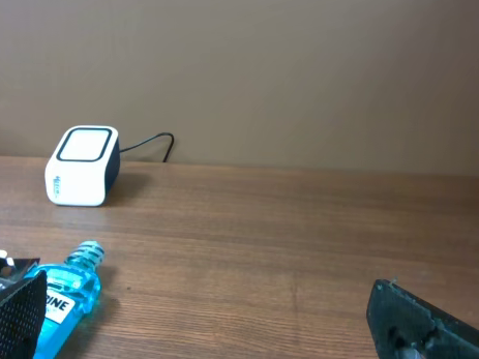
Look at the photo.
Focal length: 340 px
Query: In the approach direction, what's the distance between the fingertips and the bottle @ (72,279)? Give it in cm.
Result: 16.3 cm
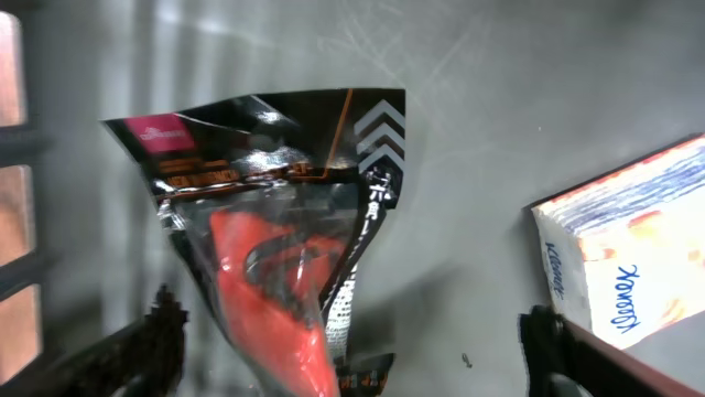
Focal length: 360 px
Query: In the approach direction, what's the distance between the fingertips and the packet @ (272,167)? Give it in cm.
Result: 3.1 cm
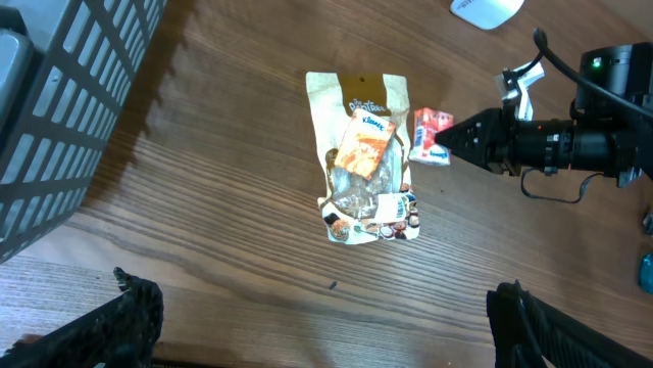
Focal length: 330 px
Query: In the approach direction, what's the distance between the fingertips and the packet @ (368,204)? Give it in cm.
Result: 30.5 cm
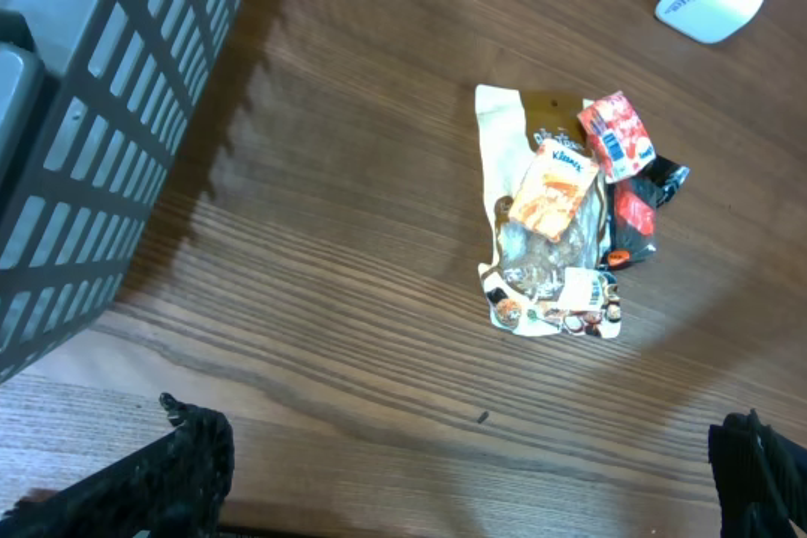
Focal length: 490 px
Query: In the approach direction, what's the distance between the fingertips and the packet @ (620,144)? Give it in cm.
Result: 36.6 cm
